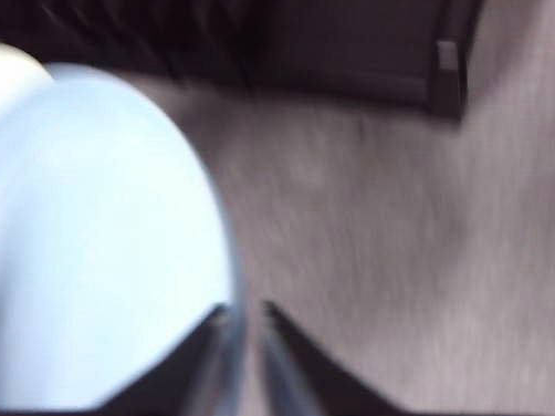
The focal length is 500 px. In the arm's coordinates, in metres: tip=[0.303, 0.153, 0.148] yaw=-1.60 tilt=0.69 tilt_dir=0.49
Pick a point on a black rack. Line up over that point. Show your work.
Black rack: at (325, 21)
Spot straight below the gripper: (345, 321)
Gap right in the image ≈ -0.002 m
Gap up in the image ≈ 0.166 m
Image right, in the arm's axes = (cos(yaw), sin(yaw)) = (cos(-1.60), sin(-1.60)) = (-0.029, -1.000)
Image up, in the arm's axes = (-sin(yaw), cos(yaw)) = (1.000, -0.029)
Move = gap right · image right + gap up · image up = -0.002 · (-0.029, -1.000) + 0.166 · (1.000, -0.029) = (0.166, -0.003) m
Goal = tip + move = (0.303, 0.153) + (0.166, -0.003) = (0.469, 0.150) m
Distance to move = √(0.166² + (-0.003)²) = 0.166 m
Lined up before the move (within 0.02 m)? 0.166 ≥ 0.02, so no
